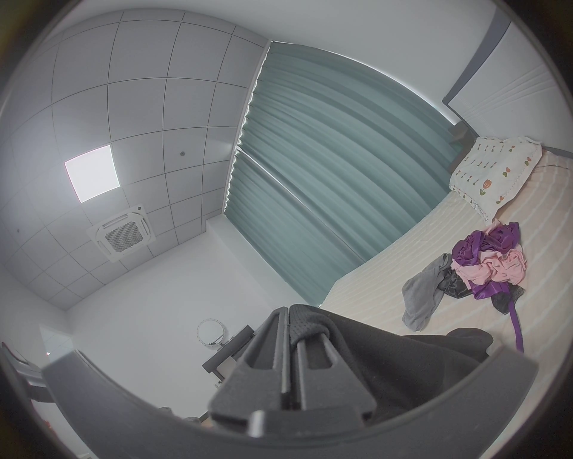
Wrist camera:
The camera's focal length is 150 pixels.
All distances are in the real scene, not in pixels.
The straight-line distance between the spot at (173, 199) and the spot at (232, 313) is two hundred twenty-four centimetres.
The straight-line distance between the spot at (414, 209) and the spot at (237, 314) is three hundred eleven centimetres.
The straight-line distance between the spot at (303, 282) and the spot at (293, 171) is one hundred ninety-two centimetres.
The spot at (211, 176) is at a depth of two hundred forty-four centimetres.
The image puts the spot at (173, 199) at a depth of two hundred thirteen centimetres.
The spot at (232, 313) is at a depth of two hundred fifty-seven centimetres.
